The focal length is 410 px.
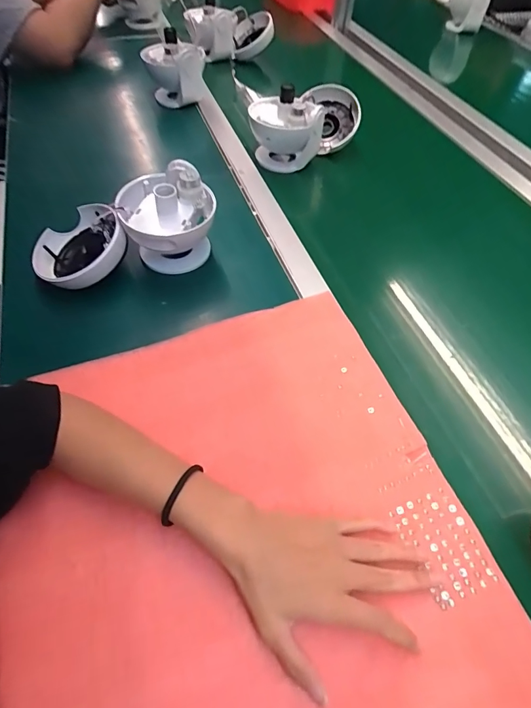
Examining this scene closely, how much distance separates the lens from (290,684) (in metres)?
0.280

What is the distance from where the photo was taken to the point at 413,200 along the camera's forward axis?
1083mm

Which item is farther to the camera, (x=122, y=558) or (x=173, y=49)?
(x=173, y=49)

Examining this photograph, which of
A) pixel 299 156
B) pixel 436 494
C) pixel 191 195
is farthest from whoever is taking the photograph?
pixel 299 156

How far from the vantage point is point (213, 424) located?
0.396 meters

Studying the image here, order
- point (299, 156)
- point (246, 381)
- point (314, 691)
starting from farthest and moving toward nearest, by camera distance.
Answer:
point (299, 156)
point (246, 381)
point (314, 691)

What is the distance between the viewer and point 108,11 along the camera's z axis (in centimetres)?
109.4

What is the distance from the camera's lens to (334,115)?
72.5 centimetres

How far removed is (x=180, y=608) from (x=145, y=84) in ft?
3.024

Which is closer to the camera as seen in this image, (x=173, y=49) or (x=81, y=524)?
(x=81, y=524)

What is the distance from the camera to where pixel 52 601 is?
12.19 inches

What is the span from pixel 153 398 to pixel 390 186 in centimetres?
93.6

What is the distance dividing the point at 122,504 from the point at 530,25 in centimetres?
149.1

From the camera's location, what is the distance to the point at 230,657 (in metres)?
0.288

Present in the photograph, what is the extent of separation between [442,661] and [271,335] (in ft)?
1.031

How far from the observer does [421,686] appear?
0.919 ft

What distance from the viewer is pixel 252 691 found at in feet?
0.917

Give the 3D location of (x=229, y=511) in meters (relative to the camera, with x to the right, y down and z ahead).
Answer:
(-0.028, 0.120, 0.312)

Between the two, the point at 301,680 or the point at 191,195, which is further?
the point at 191,195

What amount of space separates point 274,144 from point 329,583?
2.033 feet

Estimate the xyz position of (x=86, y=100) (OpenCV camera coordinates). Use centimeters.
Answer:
(-37.2, -52.7, 85.2)

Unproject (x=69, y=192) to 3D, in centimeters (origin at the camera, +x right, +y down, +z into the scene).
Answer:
(-29.5, -24.3, 61.6)

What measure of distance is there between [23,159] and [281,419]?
603 millimetres
